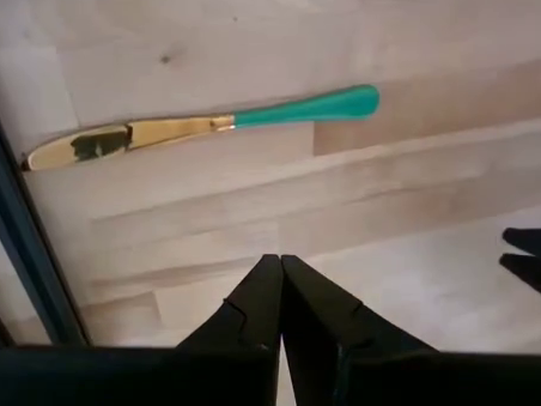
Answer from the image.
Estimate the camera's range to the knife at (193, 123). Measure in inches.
Looks like 9.4 inches.

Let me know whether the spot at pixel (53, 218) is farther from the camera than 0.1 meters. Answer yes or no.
Yes

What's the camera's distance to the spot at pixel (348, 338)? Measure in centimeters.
6.2 centimeters or so.

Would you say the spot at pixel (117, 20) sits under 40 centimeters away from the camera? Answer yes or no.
Yes

